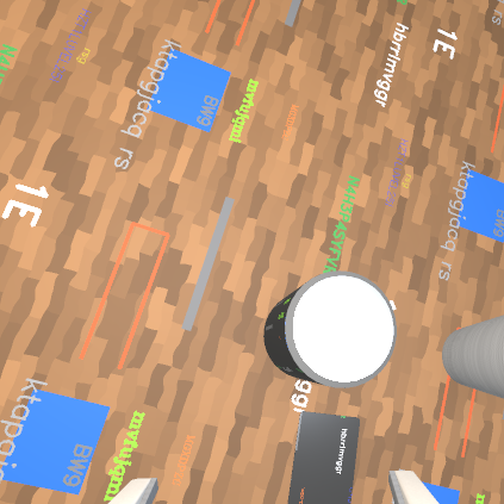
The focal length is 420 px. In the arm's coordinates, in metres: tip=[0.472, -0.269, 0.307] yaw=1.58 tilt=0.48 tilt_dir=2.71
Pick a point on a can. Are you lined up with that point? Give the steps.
Can: pixel (333, 330)
Spot straight below the gripper: (235, 406)
Gap right in the image ≈ 0.053 m
Gap up in the image ≈ 0.055 m
Image right, in the arm's axes = (cos(yaw), sin(yaw)) = (cos(1.58), sin(1.58)) = (-0.009, 1.000)
Image up, in the arm's axes = (-sin(yaw), cos(yaw)) = (-1.000, -0.009)
Move = gap right × image right + gap up × image up = 0.053 × (-0.009, 1.000) + 0.055 × (-1.000, -0.009) = (-0.055, 0.053) m
Goal = tip + move = (0.472, -0.269) + (-0.055, 0.053) = (0.417, -0.216) m
Distance to move = √((-0.055)² + 0.053²) = 0.076 m
Lined up (within 0.02 m)? 0.076 ≥ 0.02, so no
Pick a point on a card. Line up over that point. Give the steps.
Card: pixel (323, 468)
Spot straight below the gripper: (235, 406)
Gap right in the image ≈ 0.073 m
Gap up in the image ≈ -0.055 m
Image right, in the arm's axes = (cos(yaw), sin(yaw)) = (cos(1.58), sin(1.58)) = (-0.009, 1.000)
Image up, in the arm's axes = (-sin(yaw), cos(yaw)) = (-1.000, -0.009)
Move = gap right × image right + gap up × image up = 0.073 × (-0.009, 1.000) + (-0.055) × (-1.000, -0.009) = (0.054, 0.073) m
Goal = tip + move = (0.472, -0.269) + (0.054, 0.073) = (0.526, -0.196) m
Distance to move = √(0.054² + 0.073²) = 0.091 m
Lined up already (within 0.02 m)? 0.091 ≥ 0.02, so no
